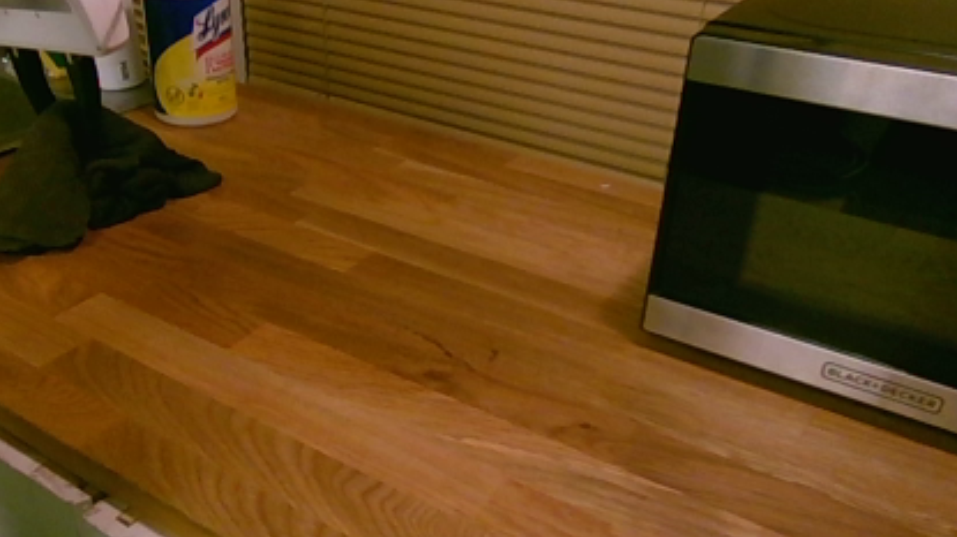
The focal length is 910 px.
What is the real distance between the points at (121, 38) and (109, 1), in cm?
3.3
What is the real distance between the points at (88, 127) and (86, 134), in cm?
0.7
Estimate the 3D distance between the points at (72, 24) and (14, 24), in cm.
8.3
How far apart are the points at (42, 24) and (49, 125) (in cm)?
12.1
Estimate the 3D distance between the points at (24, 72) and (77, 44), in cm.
10.9
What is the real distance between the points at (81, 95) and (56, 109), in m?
0.068
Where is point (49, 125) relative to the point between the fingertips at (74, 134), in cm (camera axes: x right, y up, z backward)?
-2.5, 0.9, 0.1
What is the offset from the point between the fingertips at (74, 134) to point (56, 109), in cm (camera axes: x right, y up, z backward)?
-1.9, 2.6, -0.1
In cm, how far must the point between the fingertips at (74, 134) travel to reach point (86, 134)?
3.5
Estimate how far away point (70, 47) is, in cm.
83.5
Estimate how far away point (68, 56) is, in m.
0.854
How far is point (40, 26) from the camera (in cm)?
84.2
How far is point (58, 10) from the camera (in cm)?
81.7
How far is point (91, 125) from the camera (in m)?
0.904
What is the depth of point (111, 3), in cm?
81.2
